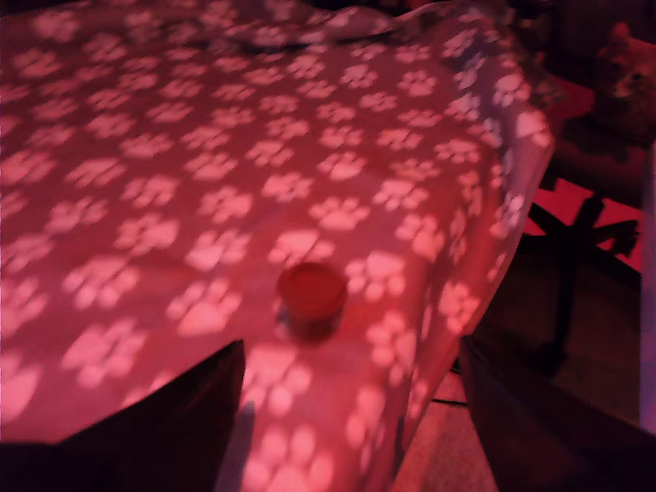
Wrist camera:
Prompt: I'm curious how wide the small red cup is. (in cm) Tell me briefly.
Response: Around 2.5 cm across.

